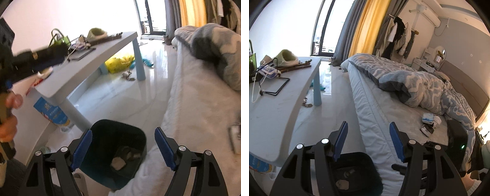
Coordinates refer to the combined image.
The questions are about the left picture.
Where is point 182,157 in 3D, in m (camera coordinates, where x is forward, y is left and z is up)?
(0.056, -0.048, -0.045)

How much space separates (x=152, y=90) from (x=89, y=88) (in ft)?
2.107

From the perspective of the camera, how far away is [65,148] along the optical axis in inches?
2.67

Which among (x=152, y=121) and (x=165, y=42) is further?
(x=165, y=42)

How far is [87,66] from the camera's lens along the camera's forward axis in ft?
1.191

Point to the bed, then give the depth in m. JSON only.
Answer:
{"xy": [196, 116], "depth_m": 0.134}

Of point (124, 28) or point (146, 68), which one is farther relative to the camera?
point (124, 28)

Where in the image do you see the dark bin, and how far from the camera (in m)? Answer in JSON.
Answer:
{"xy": [105, 156], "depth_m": 0.460}

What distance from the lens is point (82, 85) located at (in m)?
0.981

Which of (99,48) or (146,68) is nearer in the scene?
(99,48)

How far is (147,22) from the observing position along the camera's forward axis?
1637 mm

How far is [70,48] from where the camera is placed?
0.558m

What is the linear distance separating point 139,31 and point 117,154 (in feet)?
7.348

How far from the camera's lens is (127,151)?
0.498m

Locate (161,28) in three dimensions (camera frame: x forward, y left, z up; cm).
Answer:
(164.9, -89.0, 153.8)

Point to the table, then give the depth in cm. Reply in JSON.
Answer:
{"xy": [84, 68], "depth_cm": 35.4}

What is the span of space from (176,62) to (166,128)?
1110mm

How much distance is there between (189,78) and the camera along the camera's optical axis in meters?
0.210

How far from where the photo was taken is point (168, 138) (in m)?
0.083

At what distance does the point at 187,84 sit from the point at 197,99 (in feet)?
0.195
